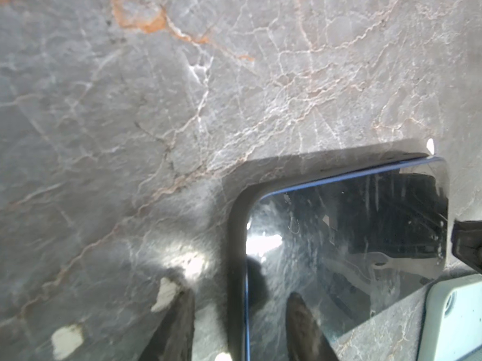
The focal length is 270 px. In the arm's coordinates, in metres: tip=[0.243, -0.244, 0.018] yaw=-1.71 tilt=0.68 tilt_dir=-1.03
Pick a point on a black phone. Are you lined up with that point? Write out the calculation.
Black phone: pixel (340, 237)
Where the gripper would land if it went straight down: (227, 297)
Offset right in the image ~ 0.052 m
Offset up in the image ~ 0.014 m
Image right, in the arm's axes = (cos(yaw), sin(yaw)) = (cos(-1.71), sin(-1.71)) = (-0.139, -0.990)
Image up, in the arm's axes = (-sin(yaw), cos(yaw)) = (0.990, -0.139)
Move = offset right * image right + offset up * image up = 0.052 * (-0.139, -0.990) + 0.014 * (0.990, -0.139) = (0.007, -0.053) m
Target = tip + move = (0.243, -0.244) + (0.007, -0.053) = (0.250, -0.297) m
Distance to move = sqrt(0.007**2 + (-0.053)**2) = 0.053 m
Lined up (within 0.02 m)? 0.053 >= 0.02, so no
